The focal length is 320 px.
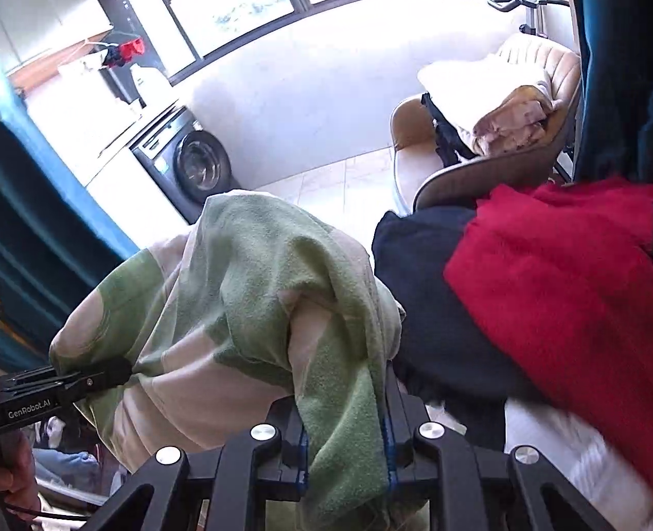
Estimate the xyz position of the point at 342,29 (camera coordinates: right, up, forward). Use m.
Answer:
(0.055, 1.099, 1.174)

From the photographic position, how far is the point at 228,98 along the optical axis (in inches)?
56.81

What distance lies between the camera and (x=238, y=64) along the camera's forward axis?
132.2cm

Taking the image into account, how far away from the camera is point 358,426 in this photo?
0.255 ft

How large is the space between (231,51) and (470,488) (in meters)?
1.765

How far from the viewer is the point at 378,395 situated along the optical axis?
9.0 cm

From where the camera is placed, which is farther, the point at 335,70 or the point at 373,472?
the point at 335,70

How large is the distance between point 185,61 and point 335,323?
1.849 metres

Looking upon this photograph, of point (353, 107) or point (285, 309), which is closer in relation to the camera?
point (285, 309)

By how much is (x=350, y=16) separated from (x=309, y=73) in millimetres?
361

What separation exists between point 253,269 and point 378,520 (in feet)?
0.306

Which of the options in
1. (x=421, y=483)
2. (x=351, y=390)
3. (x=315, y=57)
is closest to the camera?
(x=421, y=483)

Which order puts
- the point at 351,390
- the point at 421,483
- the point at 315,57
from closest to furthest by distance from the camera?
the point at 421,483 < the point at 351,390 < the point at 315,57

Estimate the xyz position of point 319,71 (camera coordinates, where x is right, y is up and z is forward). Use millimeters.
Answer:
(-46, 942, 1341)

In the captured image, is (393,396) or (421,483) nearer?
(421,483)

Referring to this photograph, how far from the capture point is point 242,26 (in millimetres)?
1232

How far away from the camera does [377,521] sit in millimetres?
70

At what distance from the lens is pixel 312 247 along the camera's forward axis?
108 mm

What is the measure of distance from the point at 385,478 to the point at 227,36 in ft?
5.912

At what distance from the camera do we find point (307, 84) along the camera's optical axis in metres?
1.394

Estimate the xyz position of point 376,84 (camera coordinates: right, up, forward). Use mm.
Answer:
(231, 901, 1378)

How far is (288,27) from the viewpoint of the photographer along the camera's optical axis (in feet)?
3.906

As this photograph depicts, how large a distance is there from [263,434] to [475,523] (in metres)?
0.058
